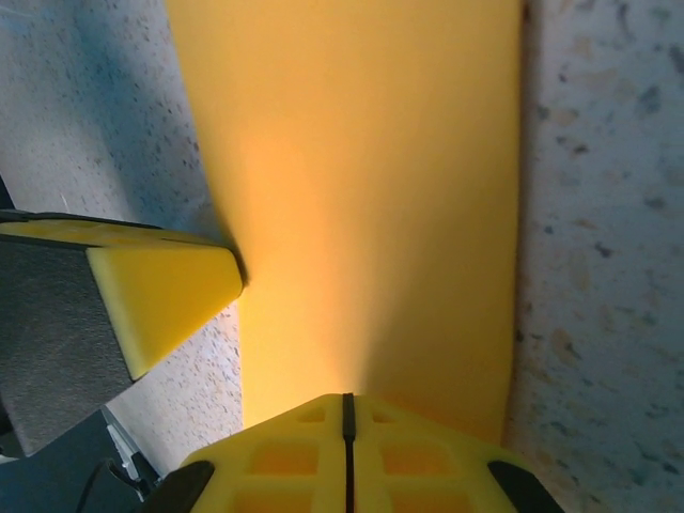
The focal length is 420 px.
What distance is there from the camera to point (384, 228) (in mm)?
78

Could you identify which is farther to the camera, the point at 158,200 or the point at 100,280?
the point at 158,200

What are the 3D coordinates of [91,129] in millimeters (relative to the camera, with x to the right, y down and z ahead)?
(-116, -60, 190)

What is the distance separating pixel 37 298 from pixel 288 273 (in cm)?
5.9

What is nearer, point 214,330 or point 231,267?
point 231,267

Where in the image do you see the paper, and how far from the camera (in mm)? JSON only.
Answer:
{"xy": [363, 181], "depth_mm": 78}

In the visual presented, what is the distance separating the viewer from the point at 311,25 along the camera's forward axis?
0.245ft

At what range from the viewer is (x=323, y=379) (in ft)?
0.369

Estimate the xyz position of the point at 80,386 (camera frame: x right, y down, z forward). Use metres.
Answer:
(-0.066, 0.031, 0.104)

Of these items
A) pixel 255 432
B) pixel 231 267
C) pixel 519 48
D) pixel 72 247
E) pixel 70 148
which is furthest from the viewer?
pixel 70 148

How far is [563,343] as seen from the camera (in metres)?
0.062

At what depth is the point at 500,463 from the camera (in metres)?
0.062

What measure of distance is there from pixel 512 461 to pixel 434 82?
58 millimetres

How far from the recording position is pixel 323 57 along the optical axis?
75mm

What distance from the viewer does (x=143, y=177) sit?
0.535ft

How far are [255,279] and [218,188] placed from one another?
0.028 metres

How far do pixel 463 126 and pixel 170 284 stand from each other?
0.083 metres

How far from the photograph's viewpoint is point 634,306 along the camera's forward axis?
0.053 m
